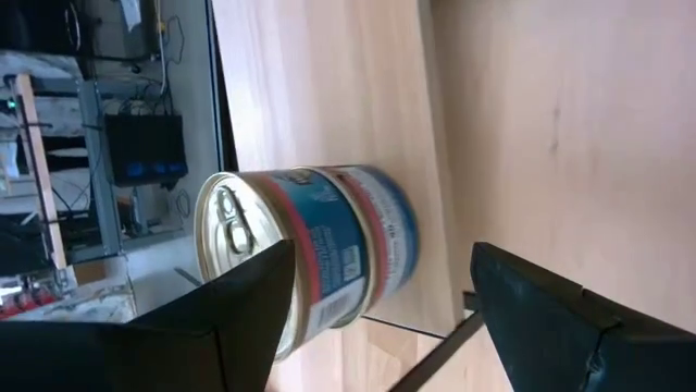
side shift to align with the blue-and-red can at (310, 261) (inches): 1.0 left
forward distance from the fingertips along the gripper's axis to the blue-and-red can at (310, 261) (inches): 0.8
